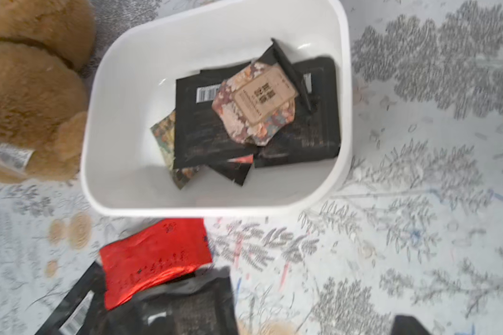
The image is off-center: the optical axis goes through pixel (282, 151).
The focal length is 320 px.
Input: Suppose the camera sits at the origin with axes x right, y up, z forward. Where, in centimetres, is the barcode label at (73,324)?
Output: -18.8, -14.5, 28.6
